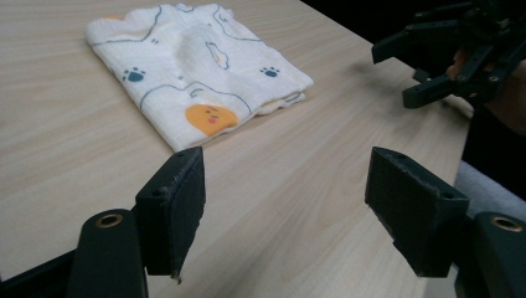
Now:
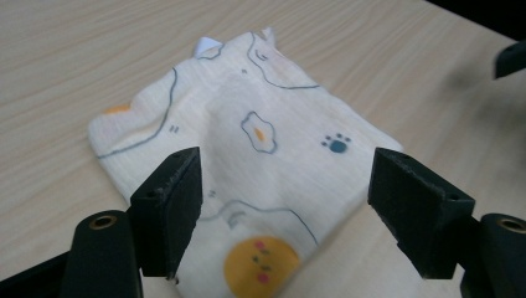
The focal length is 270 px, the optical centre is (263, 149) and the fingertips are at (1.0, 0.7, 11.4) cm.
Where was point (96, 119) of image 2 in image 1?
[96, 20]
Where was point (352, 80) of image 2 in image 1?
[286, 52]
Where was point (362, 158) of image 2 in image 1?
[287, 81]
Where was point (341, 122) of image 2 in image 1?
[274, 61]
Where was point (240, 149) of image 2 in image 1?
[203, 54]
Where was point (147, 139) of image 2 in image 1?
[134, 40]
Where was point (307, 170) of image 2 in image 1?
[248, 80]
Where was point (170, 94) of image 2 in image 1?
[155, 18]
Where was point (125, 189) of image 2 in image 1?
[114, 65]
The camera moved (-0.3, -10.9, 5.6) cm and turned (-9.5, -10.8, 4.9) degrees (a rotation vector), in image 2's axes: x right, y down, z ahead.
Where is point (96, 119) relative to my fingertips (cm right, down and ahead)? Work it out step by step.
Same point in image 1: (96, 20)
Lens distortion: small
With the camera's turn undone = (96, 20) rotated by (9.5, 10.8, -4.9) degrees = (137, -10)
Parallax in y = -10 - 119 = -129 px
Pixels from centre = -10 - 149 = -159 px
Depth = (focal length * move down - pixels from centre * move ahead) / parallax = (270 * (-10.9) - (-159) * 5.6) / (-129) = (-2943 - (-890.4)) / (-129) = -2052.6 / (-129) = 15.9 cm
Right of the camera = (x - centre x) * depth / focal length = (96 - 263) * 15.9 / 270 = -9.8 cm
Down from the camera = (y - centre y) * depth / focal length = (119 - 149) * 15.9 / 270 = -1.8 cm
Offset = (right, down, depth) - fingertips = (-9.8, -1.8, 15.9) - (1.0, 0.7, 11.4) = (-10.8, -2.5, 4.5) cm
Between the fingers? no
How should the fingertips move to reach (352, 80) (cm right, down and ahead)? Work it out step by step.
Same point in image 1: (286, 52)
Lens distortion: small
With the camera's turn undone = (286, 52) rotated by (9.5, 10.8, -4.9) degrees = (331, -11)
Parallax in y = -11 - 80 = -91 px
Pixels from centre = -11 - 149 = -160 px
Depth = (focal length * move down - pixels from centre * move ahead) / parallax = (270 * (-10.9) - (-160) * 5.6) / (-91) = (-2943 - (-896)) / (-91) = -2047 / (-91) = 22.5 cm
Right of the camera = (x - centre x) * depth / focal length = (352 - 263) * 22.5 / 270 = 7.4 cm
Down from the camera = (y - centre y) * depth / focal length = (80 - 149) * 22.5 / 270 = -5.8 cm
Offset = (right, down, depth) - fingertips = (7.4, -5.8, 22.5) - (1.0, 0.7, 11.4) = (6.4, -6.5, 11.1) cm
Between the fingers? no
